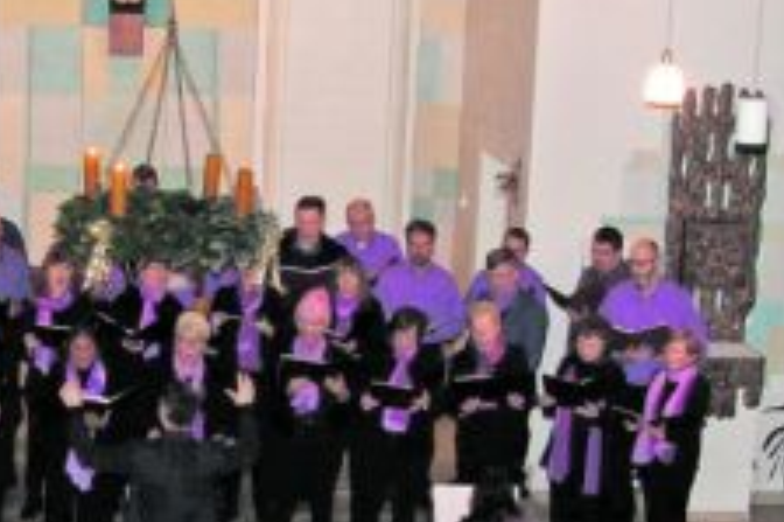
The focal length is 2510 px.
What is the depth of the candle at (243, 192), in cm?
1326.2
